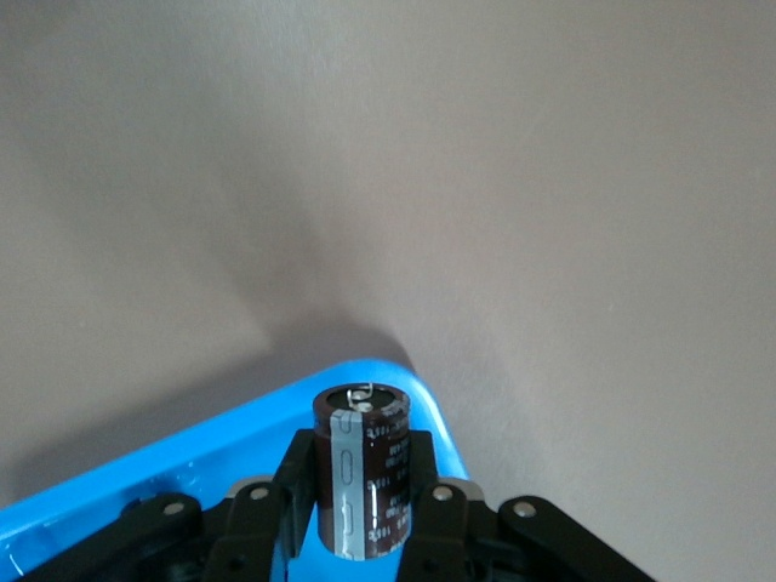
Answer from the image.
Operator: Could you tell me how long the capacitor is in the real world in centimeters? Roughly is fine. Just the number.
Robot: 5
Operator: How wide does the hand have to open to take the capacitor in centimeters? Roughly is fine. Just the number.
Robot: 3
